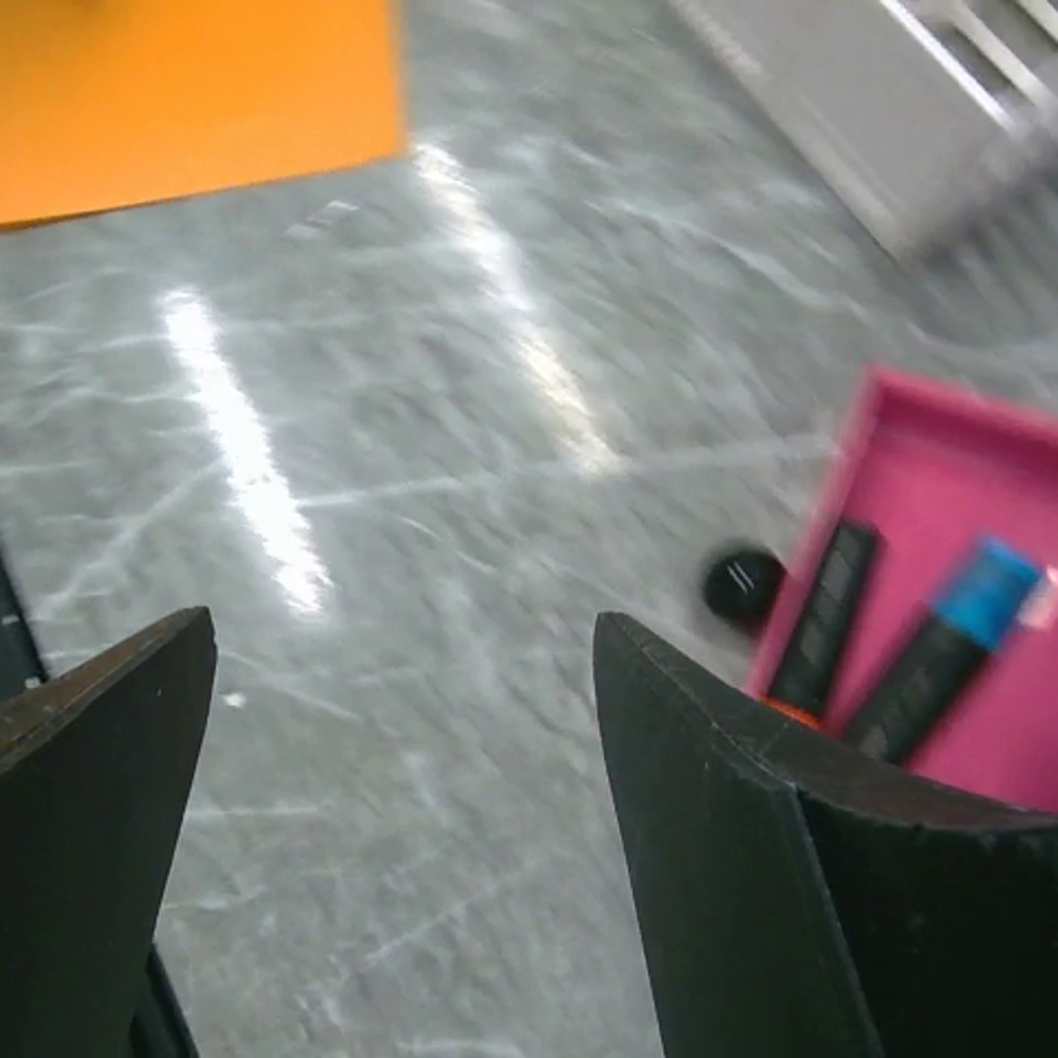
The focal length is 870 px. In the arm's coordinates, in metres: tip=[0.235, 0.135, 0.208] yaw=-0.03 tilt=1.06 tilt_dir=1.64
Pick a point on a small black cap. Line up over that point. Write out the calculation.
Small black cap: pixel (743, 587)
Spot straight below the gripper: (508, 656)
Gap right in the picture: about 0.084 m
Gap up in the picture: about 0.023 m
Picture right, in the arm's axes = (cos(yaw), sin(yaw)) = (cos(-0.03), sin(-0.03)) = (1.000, -0.030)
Picture up, in the arm's axes = (-sin(yaw), cos(yaw)) = (0.030, 1.000)
Move = gap right * picture right + gap up * picture up = 0.084 * (1.000, -0.030) + 0.023 * (0.030, 1.000) = (0.085, 0.020) m
Target = tip + move = (0.235, 0.135) + (0.085, 0.020) = (0.320, 0.155) m
Distance to move = sqrt(0.085^2 + 0.020^2) = 0.087 m
Lined up to begin with (within 0.02 m)? 0.087 >= 0.02, so no
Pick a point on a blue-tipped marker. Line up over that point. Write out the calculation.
Blue-tipped marker: pixel (959, 635)
Spot straight below the gripper: (508, 656)
Gap right in the picture: about 0.156 m
Gap up in the picture: about 0.006 m
Picture right, in the arm's axes = (cos(yaw), sin(yaw)) = (cos(-0.03), sin(-0.03)) = (1.000, -0.030)
Picture up, in the arm's axes = (-sin(yaw), cos(yaw)) = (0.030, 1.000)
Move = gap right * picture right + gap up * picture up = 0.156 * (1.000, -0.030) + 0.006 * (0.030, 1.000) = (0.156, 0.001) m
Target = tip + move = (0.235, 0.135) + (0.156, 0.001) = (0.391, 0.136) m
Distance to move = sqrt(0.156^2 + 0.001^2) = 0.156 m
Lined up to begin with (within 0.02 m)? 0.156 >= 0.02, so no
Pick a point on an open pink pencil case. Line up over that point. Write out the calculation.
Open pink pencil case: pixel (1008, 662)
Spot straight below the gripper: (508, 656)
Gap right in the picture: about 0.176 m
Gap up in the picture: about -0.003 m
Picture right, in the arm's axes = (cos(yaw), sin(yaw)) = (cos(-0.03), sin(-0.03)) = (1.000, -0.030)
Picture up, in the arm's axes = (-sin(yaw), cos(yaw)) = (0.030, 1.000)
Move = gap right * picture right + gap up * picture up = 0.176 * (1.000, -0.030) + (-0.003) * (0.030, 1.000) = (0.176, -0.008) m
Target = tip + move = (0.235, 0.135) + (0.176, -0.008) = (0.411, 0.127) m
Distance to move = sqrt(0.176^2 + (-0.008)^2) = 0.176 m
Lined up to begin with (within 0.02 m)? 0.176 >= 0.02, so no
